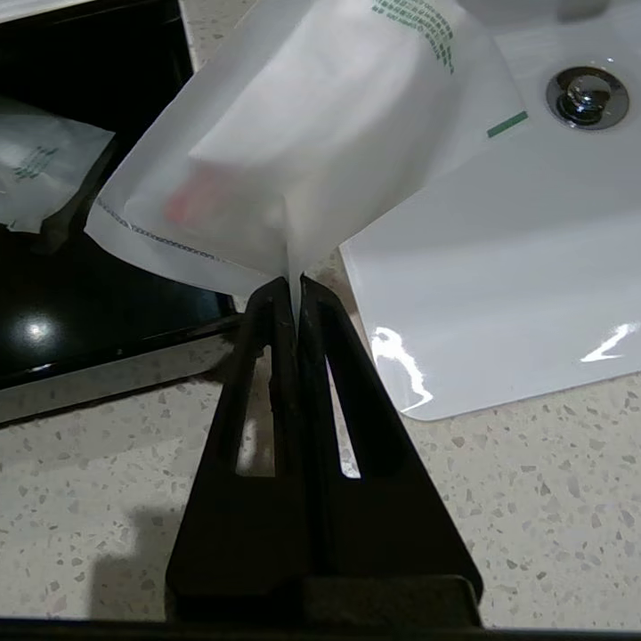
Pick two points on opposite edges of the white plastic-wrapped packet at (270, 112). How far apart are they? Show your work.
True size ≈ 5.4 cm
Endpoints: (217, 50), (367, 225)
Size in pixels = √((367 - 217)² + (225 - 50)²) = 230 px
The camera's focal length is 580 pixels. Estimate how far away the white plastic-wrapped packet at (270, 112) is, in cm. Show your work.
Distance = focal length × true size / size in pixels = 580 × 5.4 / 230 = 13.6 cm
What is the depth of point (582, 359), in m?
0.35
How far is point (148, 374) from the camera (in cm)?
19.7
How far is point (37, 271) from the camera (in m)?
0.24
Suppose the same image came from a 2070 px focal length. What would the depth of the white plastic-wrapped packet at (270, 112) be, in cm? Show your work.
Distance = focal length × true size / size in pixels = 2070 × 5.4 / 230 = 48.6 cm
